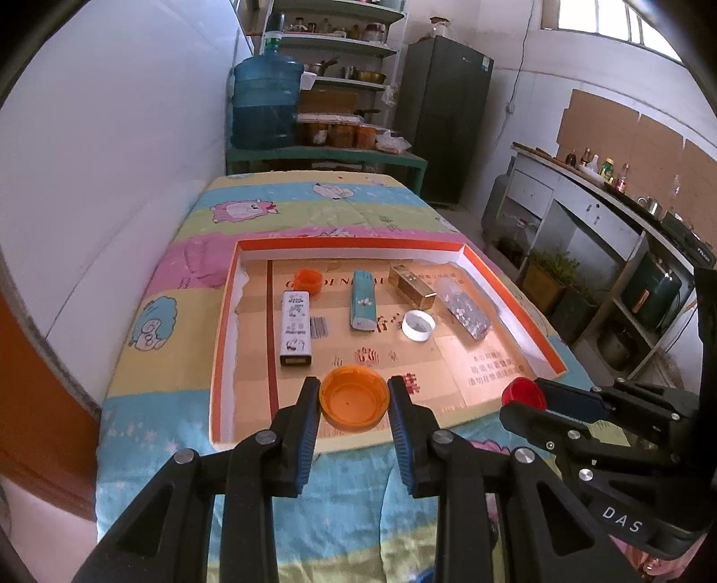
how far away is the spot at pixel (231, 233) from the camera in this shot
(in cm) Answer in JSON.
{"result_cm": 35.7}

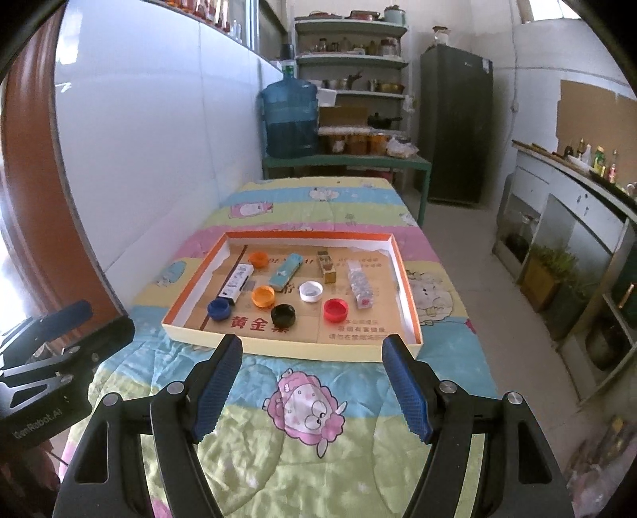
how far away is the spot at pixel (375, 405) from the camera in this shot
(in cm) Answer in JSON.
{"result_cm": 20.7}

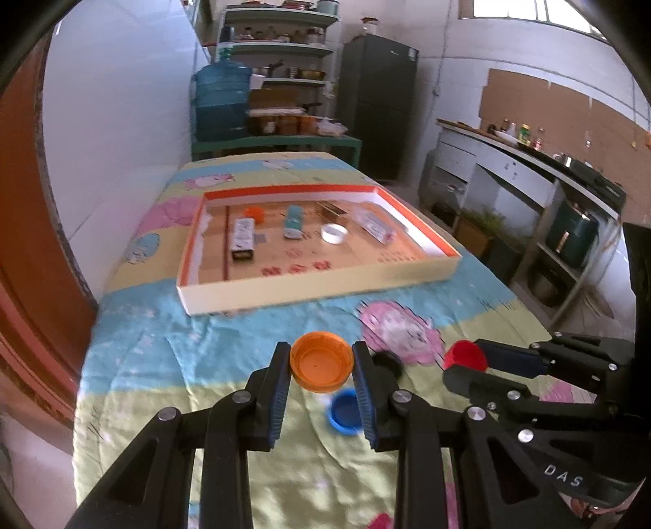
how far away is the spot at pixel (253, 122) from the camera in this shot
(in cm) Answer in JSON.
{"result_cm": 95.2}

